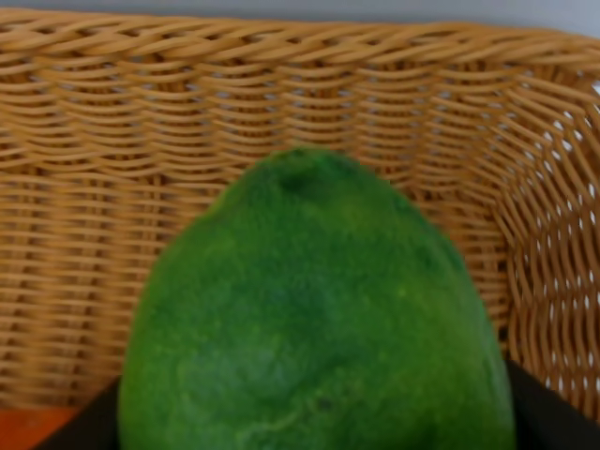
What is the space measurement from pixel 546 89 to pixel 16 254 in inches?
8.54

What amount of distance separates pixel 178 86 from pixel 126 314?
9.5cm

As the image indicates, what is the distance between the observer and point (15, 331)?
0.767 feet

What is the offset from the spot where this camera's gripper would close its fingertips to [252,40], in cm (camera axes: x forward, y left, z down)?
(7.6, 1.9, -9.3)

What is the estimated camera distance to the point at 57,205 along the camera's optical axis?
24.7 cm

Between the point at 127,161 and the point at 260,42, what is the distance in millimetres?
88

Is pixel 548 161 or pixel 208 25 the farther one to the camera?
pixel 548 161

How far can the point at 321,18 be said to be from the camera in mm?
252

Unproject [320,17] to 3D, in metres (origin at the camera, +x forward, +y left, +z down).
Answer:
(0.252, -0.008, -0.092)

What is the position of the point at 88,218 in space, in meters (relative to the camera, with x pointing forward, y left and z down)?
(0.244, 0.091, -0.003)

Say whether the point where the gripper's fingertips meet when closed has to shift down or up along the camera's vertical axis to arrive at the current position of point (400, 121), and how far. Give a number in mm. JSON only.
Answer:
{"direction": "up", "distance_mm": 70}

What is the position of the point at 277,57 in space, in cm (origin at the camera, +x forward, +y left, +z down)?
(19.5, 0.8, -5.8)

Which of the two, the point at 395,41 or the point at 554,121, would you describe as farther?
the point at 554,121

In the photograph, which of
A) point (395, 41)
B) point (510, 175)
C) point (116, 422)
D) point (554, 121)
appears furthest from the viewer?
point (510, 175)

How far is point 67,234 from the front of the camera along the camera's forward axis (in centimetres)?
24.4

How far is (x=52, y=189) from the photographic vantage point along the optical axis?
9.79 inches

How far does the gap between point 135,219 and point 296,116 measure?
0.083m

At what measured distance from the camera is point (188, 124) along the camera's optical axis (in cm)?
23.0

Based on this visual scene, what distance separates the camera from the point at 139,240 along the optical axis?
0.798 feet

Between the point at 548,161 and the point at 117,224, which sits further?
the point at 117,224

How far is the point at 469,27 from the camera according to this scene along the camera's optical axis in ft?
0.633

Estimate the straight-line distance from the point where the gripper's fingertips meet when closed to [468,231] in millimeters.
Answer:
143

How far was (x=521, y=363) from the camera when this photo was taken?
0.103 meters

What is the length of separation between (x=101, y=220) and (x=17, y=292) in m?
0.044

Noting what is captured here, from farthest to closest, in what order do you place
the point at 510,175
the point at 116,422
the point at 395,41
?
the point at 510,175
the point at 395,41
the point at 116,422

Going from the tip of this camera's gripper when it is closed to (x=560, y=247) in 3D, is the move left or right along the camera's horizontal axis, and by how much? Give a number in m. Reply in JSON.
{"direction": "right", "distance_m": 0.092}

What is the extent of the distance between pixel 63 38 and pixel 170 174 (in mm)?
71
